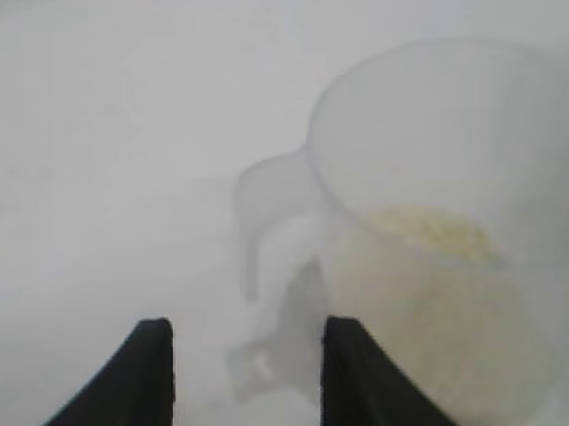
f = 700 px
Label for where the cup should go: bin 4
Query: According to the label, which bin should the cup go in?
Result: Bin 4
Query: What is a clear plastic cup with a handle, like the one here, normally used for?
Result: Scooping or measuring ingredients
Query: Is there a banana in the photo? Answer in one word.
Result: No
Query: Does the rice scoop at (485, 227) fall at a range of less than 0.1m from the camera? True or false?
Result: false
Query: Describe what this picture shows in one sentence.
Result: A blurry view of a clear plastic cup with a handle holding some pale yellow bits, on a white surface, with two dark gripper fingertips at the bottom edge.
